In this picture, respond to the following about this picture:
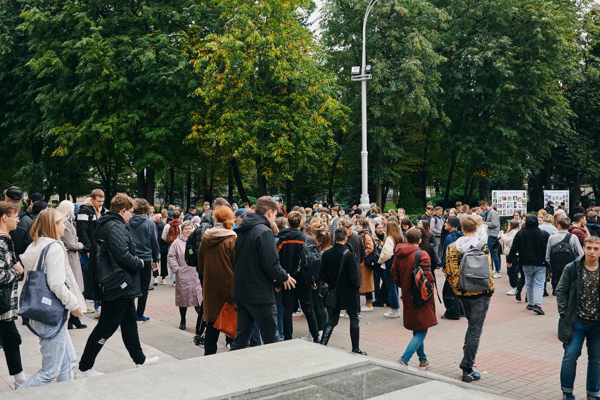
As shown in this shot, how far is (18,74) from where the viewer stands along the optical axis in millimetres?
28583

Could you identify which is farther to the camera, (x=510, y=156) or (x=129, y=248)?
(x=510, y=156)

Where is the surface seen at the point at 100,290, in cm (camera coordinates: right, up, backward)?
(-205, -93, -578)

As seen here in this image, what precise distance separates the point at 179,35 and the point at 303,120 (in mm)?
6909

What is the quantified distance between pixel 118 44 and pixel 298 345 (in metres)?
22.6

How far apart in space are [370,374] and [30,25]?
25564 millimetres

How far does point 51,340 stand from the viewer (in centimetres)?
497

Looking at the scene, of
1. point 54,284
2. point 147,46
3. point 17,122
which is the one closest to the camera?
point 54,284

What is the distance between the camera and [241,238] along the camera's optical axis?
6.24 meters

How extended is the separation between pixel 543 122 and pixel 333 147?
10804mm

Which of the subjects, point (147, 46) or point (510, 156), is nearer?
point (147, 46)

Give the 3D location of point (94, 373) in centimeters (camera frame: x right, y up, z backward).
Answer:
(-217, -183, -598)

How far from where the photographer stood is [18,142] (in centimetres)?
2987

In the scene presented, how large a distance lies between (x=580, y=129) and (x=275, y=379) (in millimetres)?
35156

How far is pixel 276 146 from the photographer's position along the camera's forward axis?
25.0m

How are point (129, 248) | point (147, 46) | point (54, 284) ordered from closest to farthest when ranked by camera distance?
point (54, 284) → point (129, 248) → point (147, 46)

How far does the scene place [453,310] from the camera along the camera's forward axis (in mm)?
10480

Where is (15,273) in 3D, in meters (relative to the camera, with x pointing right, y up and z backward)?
(-2.71, -0.70, -5.32)

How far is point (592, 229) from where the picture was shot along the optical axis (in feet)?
45.3

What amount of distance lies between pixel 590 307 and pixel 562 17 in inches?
1048

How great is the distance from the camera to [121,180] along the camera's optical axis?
44211 millimetres

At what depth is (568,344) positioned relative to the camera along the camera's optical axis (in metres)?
6.15

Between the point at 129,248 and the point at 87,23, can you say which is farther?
the point at 87,23
